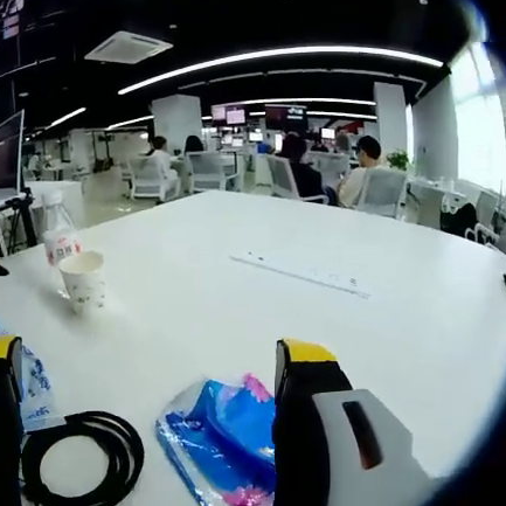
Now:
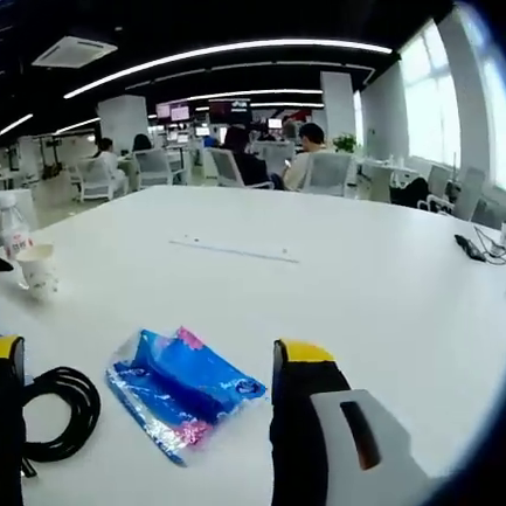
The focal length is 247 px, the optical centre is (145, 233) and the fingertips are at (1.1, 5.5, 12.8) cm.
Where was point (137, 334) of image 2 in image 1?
[199, 384]
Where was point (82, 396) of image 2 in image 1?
[121, 444]
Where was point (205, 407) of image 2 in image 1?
[266, 475]
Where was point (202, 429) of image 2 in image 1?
[258, 497]
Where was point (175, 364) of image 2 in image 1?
[239, 421]
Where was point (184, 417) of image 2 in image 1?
[239, 483]
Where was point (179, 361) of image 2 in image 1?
[243, 417]
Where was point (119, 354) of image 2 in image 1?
[174, 404]
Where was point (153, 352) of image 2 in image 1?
[217, 408]
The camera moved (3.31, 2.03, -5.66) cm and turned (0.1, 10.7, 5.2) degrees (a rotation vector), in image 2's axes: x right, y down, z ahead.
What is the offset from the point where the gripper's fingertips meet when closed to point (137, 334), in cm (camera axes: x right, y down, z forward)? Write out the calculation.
In image 1: (199, 384)
Lens distortion: too large to triangulate
Depth by eye ≈ 26.3 cm
Right of the camera ≈ -0.9 cm
Down from the camera ≈ 11.5 cm
Offset = (right, down, depth) − fingertips = (-0.9, 11.5, 26.3) − (1.1, 5.5, 12.8) = (-2.0, 6.0, 13.5) cm
Between the fingers? no
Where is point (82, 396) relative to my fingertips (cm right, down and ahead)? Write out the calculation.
In image 1: (121, 444)
Lens distortion: too large to triangulate
Depth by eye ≈ 20.0 cm
Right of the camera ≈ -6.2 cm
Down from the camera ≈ 16.2 cm
Offset = (right, down, depth) − fingertips = (-6.2, 16.2, 20.0) − (1.1, 5.5, 12.8) = (-7.3, 10.7, 7.2) cm
Between the fingers? no
